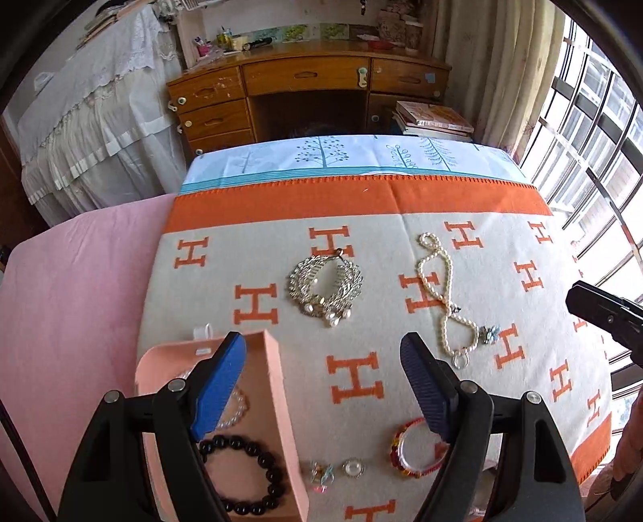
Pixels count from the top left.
checking depth order, the silver comb at [325, 285] or the spot at [342, 398] nearer the camera?
the spot at [342, 398]
At what distance from the camera does the spot at [299, 183] appear? Round it.
13 inches
What is the Euclidean distance between the silver comb at [325, 285] and the spot at [275, 155]? Round it.
10 inches
Would the pink box at [277, 401] be more than 9 inches from the camera in this shot? Return a boolean.
false
How far away does the spot at [275, 155] sit from the point where this was shot? Round it.
15 inches
How far is the grey blanket at [361, 241] from me, looking through this camera? Round it.
11 inches
farther from camera: the wooden desk at [305, 76] than the spot at [383, 217]? Return a boolean.
true
Which one is farther, camera-wise: the spot at [484, 199] or the spot at [389, 276]?
the spot at [484, 199]
